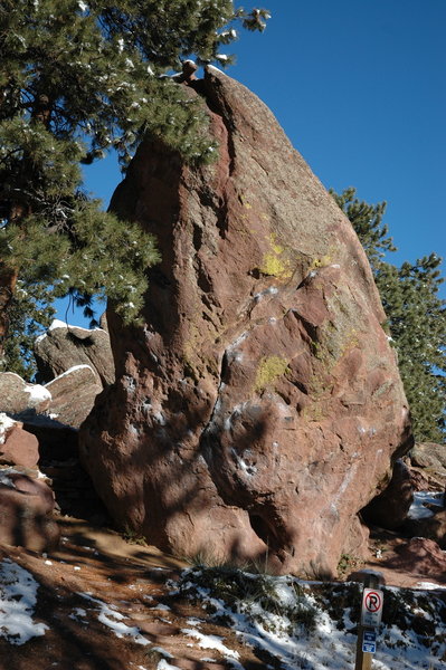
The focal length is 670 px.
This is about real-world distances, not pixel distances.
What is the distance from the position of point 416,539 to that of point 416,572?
894mm

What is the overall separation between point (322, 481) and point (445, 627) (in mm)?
2393

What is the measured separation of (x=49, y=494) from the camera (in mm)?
6934

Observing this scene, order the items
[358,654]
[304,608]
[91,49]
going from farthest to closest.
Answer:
[91,49] > [304,608] > [358,654]

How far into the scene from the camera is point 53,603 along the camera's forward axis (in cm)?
516

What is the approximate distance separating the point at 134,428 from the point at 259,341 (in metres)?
1.96

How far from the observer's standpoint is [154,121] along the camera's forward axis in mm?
8281

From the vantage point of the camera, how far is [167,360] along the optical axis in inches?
340

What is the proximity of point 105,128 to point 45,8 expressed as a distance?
2.19 metres

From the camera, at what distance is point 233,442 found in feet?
26.7

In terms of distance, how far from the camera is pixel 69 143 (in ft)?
25.9

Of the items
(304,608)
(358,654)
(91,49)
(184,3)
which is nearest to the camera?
(358,654)

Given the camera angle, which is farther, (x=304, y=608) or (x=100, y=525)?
(x=100, y=525)

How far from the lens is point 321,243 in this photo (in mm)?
9180

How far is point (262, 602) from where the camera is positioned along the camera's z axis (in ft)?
20.2

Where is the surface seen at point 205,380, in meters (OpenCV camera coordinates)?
(-0.23, 0.57, 8.44)

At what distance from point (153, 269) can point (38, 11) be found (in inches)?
131

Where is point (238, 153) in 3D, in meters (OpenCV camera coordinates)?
(0.22, -2.50, 9.17)

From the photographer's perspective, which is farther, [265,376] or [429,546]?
[429,546]

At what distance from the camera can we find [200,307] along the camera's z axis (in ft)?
28.6

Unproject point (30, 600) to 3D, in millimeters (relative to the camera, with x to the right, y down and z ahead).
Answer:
(-1445, 1995, 5016)

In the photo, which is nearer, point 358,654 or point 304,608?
point 358,654

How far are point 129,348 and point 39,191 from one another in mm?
2341
